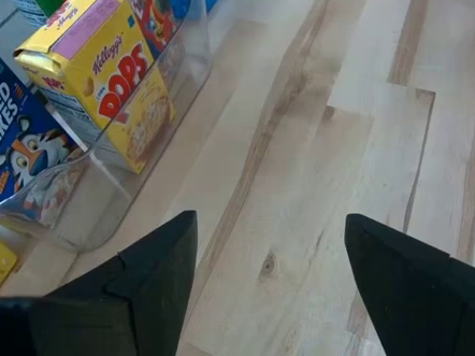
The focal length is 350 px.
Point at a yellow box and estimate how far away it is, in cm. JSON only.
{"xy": [85, 60], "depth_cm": 21.0}
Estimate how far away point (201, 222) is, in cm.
27.4
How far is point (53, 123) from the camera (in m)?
0.27
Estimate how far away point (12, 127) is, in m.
0.23
